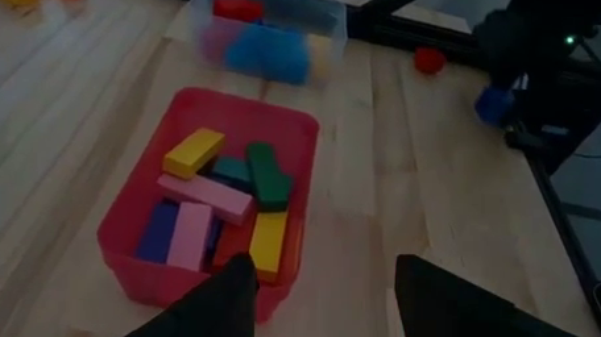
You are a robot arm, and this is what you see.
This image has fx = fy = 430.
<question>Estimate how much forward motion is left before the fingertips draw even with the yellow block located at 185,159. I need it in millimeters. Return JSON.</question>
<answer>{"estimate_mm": 239}</answer>
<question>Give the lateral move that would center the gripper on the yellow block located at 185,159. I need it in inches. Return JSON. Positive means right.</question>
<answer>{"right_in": -3.8}</answer>
